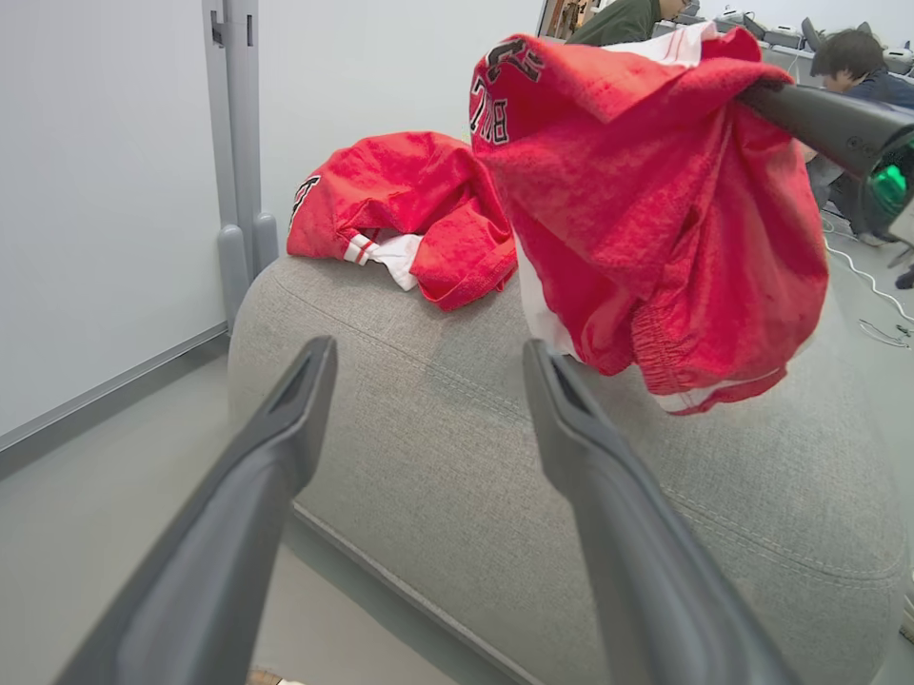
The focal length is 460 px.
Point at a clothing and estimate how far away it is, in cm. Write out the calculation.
Location: (650, 179)
Endpoints: (617, 46), (696, 411)
Span in pixels = sqrt((696 - 617)^2 + (411 - 46)^2) = 373 px
Real span: about 18.8 cm
Depth = focal length * real span / span in pixels = 460 * 18.8 / 373 = 23.2 cm
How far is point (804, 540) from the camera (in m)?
0.266
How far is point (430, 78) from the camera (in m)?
0.949
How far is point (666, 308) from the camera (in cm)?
23.9
